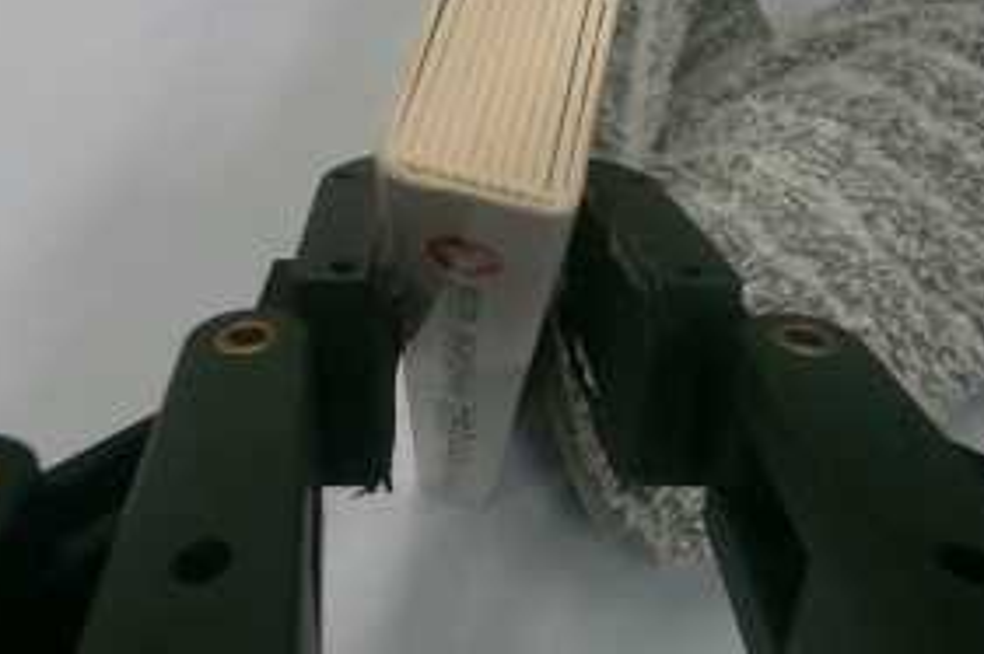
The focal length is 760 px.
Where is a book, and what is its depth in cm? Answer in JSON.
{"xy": [534, 26], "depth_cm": 7.9}
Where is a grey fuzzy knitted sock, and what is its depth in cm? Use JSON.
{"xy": [901, 197], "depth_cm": 12.9}
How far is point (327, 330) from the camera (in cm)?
8.1
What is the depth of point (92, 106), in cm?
21.7
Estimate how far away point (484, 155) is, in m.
0.072
